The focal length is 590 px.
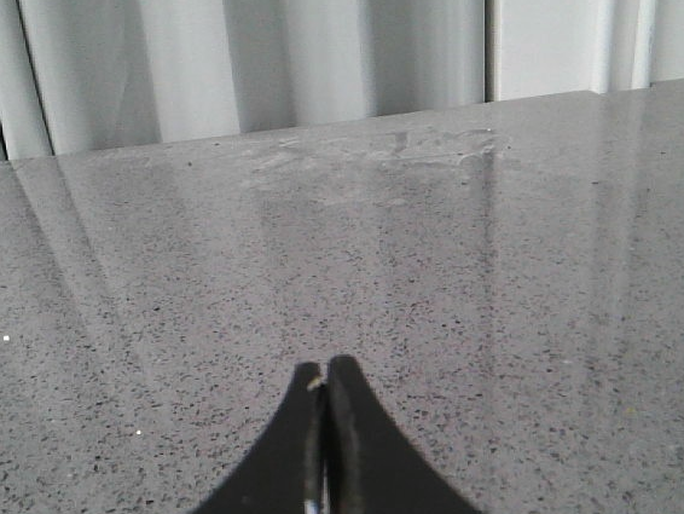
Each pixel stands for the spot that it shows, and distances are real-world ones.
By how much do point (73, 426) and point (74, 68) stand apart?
54.4cm

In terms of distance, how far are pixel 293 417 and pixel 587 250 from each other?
0.31 m

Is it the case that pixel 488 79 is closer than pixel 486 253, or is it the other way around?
pixel 486 253

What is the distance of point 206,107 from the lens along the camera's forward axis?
2.337ft

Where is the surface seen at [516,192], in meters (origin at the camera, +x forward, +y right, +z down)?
(0.450, 0.131, -0.048)

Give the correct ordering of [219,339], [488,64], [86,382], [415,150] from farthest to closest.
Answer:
[488,64] → [415,150] → [219,339] → [86,382]

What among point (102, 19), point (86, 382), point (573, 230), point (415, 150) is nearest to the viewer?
point (86, 382)

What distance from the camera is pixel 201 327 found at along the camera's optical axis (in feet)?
1.05

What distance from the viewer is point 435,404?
0.813 feet

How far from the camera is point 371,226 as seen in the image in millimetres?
421

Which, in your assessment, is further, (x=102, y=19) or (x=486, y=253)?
(x=102, y=19)

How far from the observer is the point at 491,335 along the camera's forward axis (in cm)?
28.8

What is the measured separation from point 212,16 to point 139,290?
41.8cm

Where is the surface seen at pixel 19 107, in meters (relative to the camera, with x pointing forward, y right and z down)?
(0.684, -0.375, -0.174)

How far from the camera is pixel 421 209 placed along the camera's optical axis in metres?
0.44

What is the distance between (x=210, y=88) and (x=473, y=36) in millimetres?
313

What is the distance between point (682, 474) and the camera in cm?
20.6

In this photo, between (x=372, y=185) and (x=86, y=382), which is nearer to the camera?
(x=86, y=382)

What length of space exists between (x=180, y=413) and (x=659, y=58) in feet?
2.25

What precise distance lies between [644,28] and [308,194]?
1.473ft

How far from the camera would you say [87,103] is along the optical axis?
69.8cm

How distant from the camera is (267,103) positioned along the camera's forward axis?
0.71 metres

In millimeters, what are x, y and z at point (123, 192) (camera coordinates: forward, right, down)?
(550, -204, -60)
